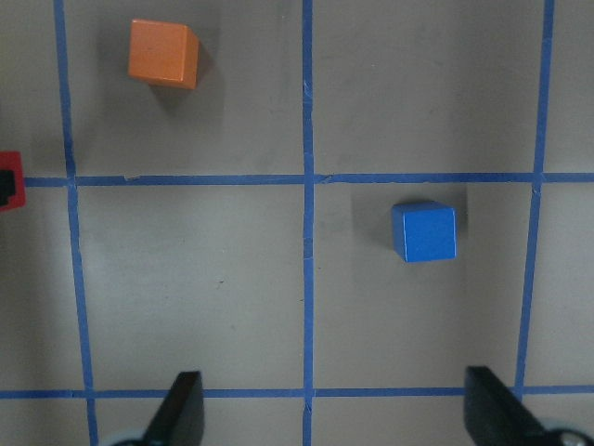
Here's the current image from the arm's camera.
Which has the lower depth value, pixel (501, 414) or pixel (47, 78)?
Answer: Pixel (501, 414)
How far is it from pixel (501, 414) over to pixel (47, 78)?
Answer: 477 millimeters
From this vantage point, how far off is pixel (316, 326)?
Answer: 470 millimeters
